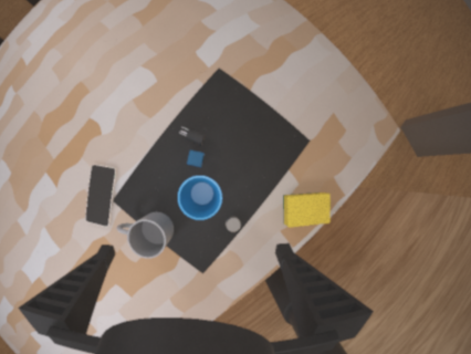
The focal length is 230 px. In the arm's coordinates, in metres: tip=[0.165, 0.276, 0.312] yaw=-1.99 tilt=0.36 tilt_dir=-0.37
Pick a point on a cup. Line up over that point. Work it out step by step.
Cup: at (199, 197)
Going straight down, the gripper lands at: (206, 198)
Offset right in the image ~ -0.015 m
Offset up in the image ~ 0.001 m
Image right, in the arm's axes = (cos(yaw), sin(yaw)) = (cos(-1.99), sin(-1.99)) = (-0.407, -0.913)
Image up, in the arm's axes = (-sin(yaw), cos(yaw)) = (0.913, -0.407)
Move = offset right * image right + offset up * image up = -0.015 * (-0.407, -0.913) + 0.001 * (0.913, -0.407) = (0.007, 0.013) m
Target = tip + move = (0.165, 0.276) + (0.007, 0.013) = (0.172, 0.289) m
Length of the move = sqrt(0.007**2 + 0.013**2) = 0.015 m
Lined up before moving (within 0.02 m)? 0.015 < 0.02, so yes
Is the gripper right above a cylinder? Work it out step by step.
Cylinder: at (232, 224)
Going straight down, the gripper lands at: (206, 198)
Offset right in the image ~ 0.055 m
Offset up in the image ~ -0.054 m
Image right, in the arm's axes = (cos(yaw), sin(yaw)) = (cos(-1.99), sin(-1.99)) = (-0.407, -0.913)
Image up, in the arm's axes = (-sin(yaw), cos(yaw)) = (0.913, -0.407)
Move = offset right * image right + offset up * image up = 0.055 * (-0.407, -0.913) + (-0.054) * (0.913, -0.407) = (-0.072, -0.028) m
Target = tip + move = (0.165, 0.276) + (-0.072, -0.028) = (0.093, 0.248) m
Length of the move = sqrt((-0.072)**2 + (-0.028)**2) = 0.077 m
Lined up (within 0.02 m)? 0.077 >= 0.02, so no
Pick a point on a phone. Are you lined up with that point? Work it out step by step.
Phone: at (101, 195)
Going straight down, the gripper lands at: (206, 198)
Offset right in the image ~ -0.243 m
Offset up in the image ~ 0.008 m
Image right, in the arm's axes = (cos(yaw), sin(yaw)) = (cos(-1.99), sin(-1.99)) = (-0.407, -0.913)
Image up, in the arm's axes = (-sin(yaw), cos(yaw)) = (0.913, -0.407)
Move = offset right * image right + offset up * image up = -0.243 * (-0.407, -0.913) + 0.008 * (0.913, -0.407) = (0.106, 0.219) m
Target = tip + move = (0.165, 0.276) + (0.106, 0.219) = (0.271, 0.495) m
Length of the move = sqrt(0.106**2 + 0.219**2) = 0.243 m
Lined up (within 0.02 m)? 0.243 >= 0.02, so no
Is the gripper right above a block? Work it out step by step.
Block: at (196, 158)
Going straight down, the gripper lands at: (206, 198)
Offset right in the image ~ -0.019 m
Offset up in the image ~ 0.082 m
Image right, in the arm's axes = (cos(yaw), sin(yaw)) = (cos(-1.99), sin(-1.99)) = (-0.407, -0.913)
Image up, in the arm's axes = (-sin(yaw), cos(yaw)) = (0.913, -0.407)
Move = offset right * image right + offset up * image up = -0.019 * (-0.407, -0.913) + 0.082 * (0.913, -0.407) = (0.083, -0.016) m
Target = tip + move = (0.165, 0.276) + (0.083, -0.016) = (0.248, 0.260) m
Length of the move = sqrt(0.083**2 + (-0.016)**2) = 0.085 m
Lined up (within 0.02 m)? 0.085 >= 0.02, so no
